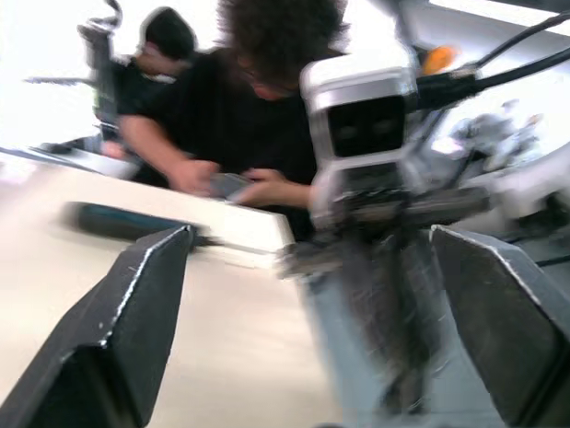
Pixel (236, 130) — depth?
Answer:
36 in
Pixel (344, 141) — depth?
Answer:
8 in
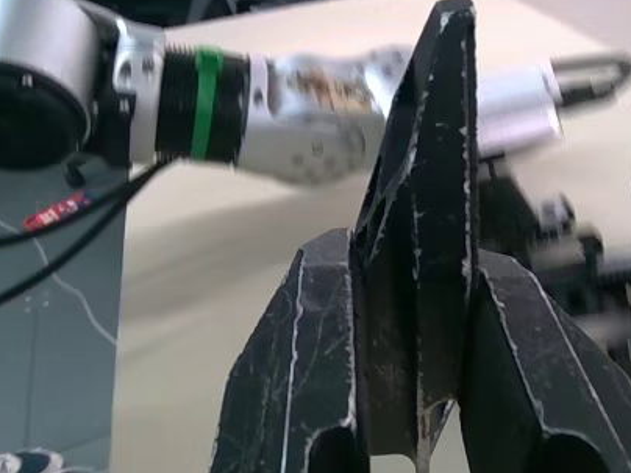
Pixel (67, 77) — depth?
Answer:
10 in
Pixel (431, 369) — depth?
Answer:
3 in
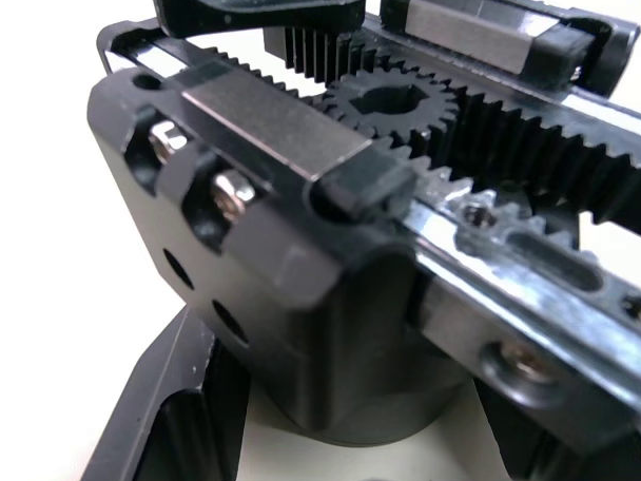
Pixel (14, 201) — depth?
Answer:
5 in
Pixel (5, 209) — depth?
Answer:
5 in
